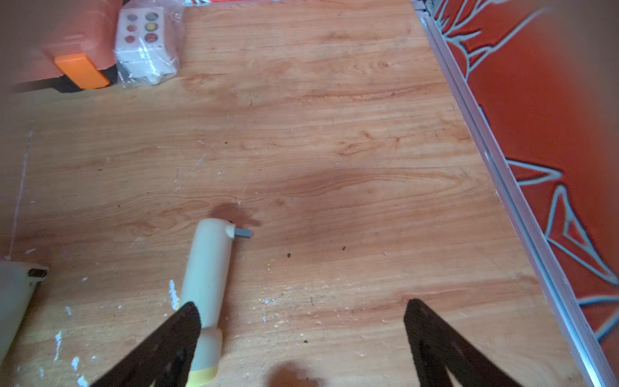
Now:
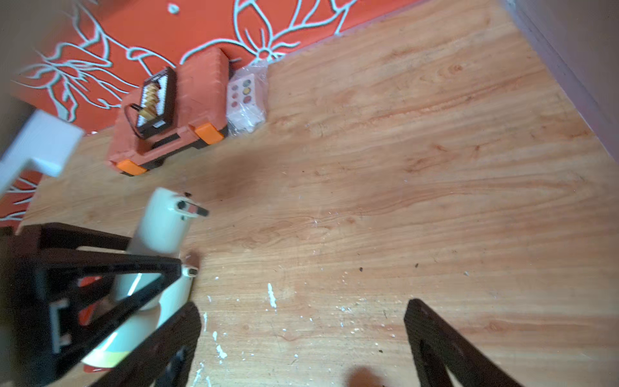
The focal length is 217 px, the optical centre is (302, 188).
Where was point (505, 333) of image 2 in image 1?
hidden
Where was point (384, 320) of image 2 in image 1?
[310, 307]
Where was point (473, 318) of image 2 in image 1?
[390, 294]
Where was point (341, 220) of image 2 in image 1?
[270, 201]
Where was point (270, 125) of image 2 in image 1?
[184, 80]
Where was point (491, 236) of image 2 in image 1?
[406, 219]
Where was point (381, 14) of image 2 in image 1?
out of view
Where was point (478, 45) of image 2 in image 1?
[401, 49]
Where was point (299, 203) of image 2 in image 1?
[219, 180]
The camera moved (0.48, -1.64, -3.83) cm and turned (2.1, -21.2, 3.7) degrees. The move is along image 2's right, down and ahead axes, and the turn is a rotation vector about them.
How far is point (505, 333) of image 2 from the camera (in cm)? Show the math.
In image 1: hidden, so can't triangulate
Depth ~ 19.7 cm
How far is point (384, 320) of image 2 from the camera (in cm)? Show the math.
In image 1: (310, 307)
Lens distortion: small, but non-square pixels can throw off triangulation
Depth ~ 23.1 cm
